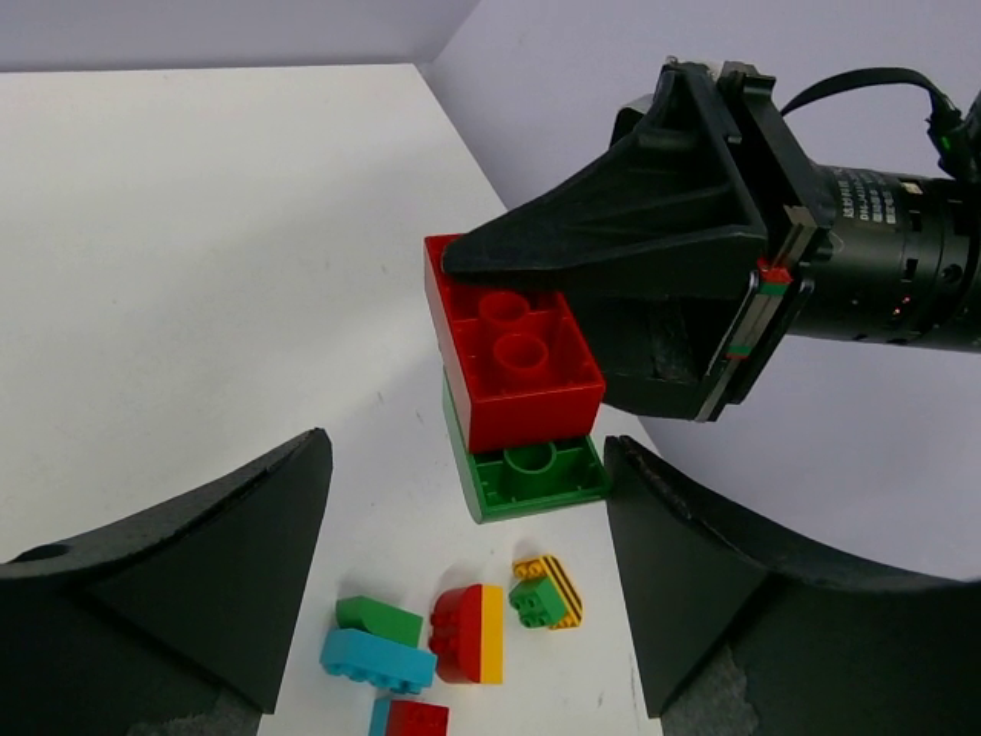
Operator: Would the red lego at pixel (523, 371) take up less of the picture if it were relocated to the green lego at pixel (365, 614)'s position?
Robot: Yes
Operator: Moving straight at a fixed speed, which of the green brick at pixel (540, 606) or the red lego at pixel (523, 371) would take the camera fewer seconds to touch?
Robot: The red lego
Operator: The arm must reach the green brick at pixel (540, 606), starting from the green lego at pixel (365, 614); which direction across the image is that, left or right?
Robot: Right
Operator: If someone pokes the left side of the green lego at pixel (365, 614) from the camera's perspective, does it slide farther or closer with respect to the green brick at pixel (540, 606)?
Robot: Closer
